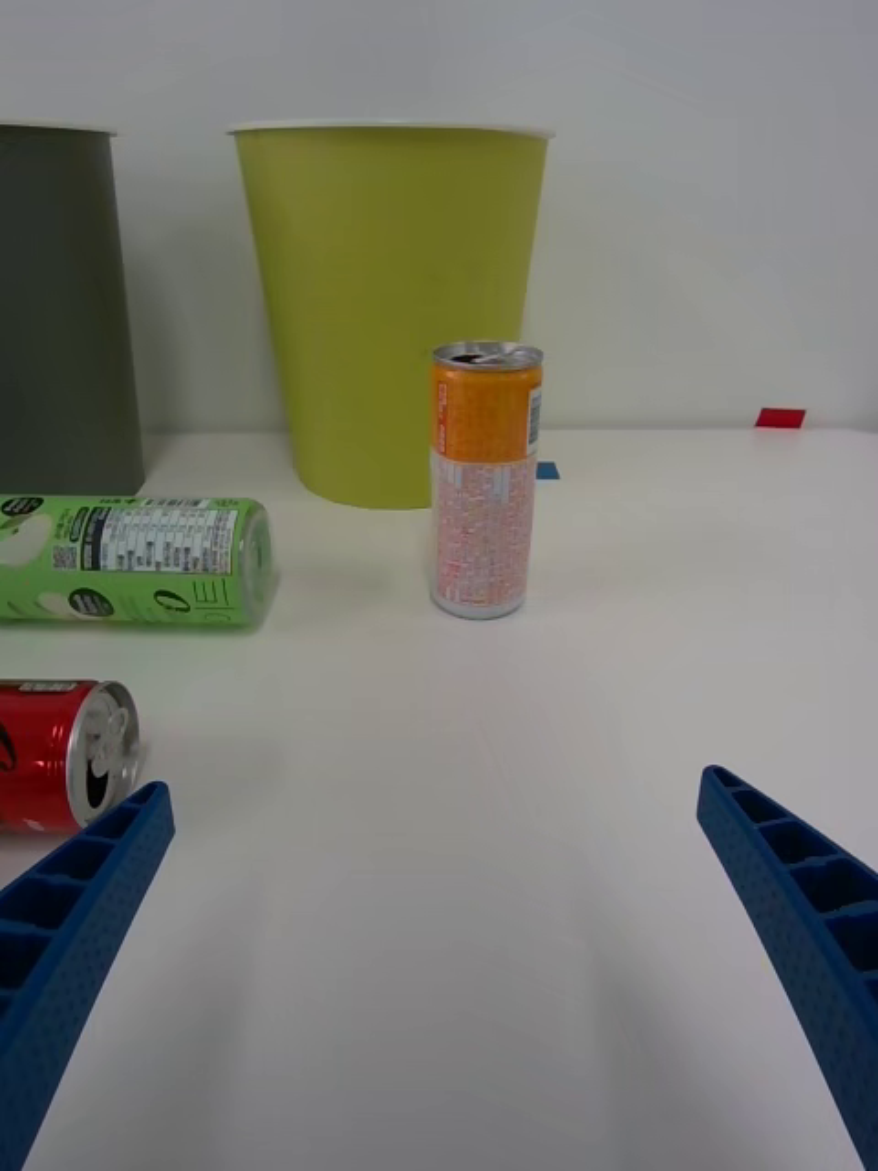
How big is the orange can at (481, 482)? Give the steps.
Actual size ≈ 13.7 cm
Edge pixels: (476, 617), (488, 341)
Size in pixels = √((488 − 476)² + (617 − 341)²) = 276 px
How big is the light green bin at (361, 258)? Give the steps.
Actual size ≈ 22.6 cm
Edge pixels: (391, 123), (391, 507)
Size in pixels = 507 − 123 = 384 px
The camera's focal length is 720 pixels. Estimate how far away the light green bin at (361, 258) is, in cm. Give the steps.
Depth = focal length × actual size / size in pixels = 720 × 22.6 / 384 = 42.4 cm
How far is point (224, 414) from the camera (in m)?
0.643
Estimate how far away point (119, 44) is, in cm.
50.0
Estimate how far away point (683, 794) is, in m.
0.275
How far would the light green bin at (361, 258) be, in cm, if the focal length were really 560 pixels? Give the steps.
Depth = focal length × actual size / size in pixels = 560 × 22.6 / 384 = 33.0 cm
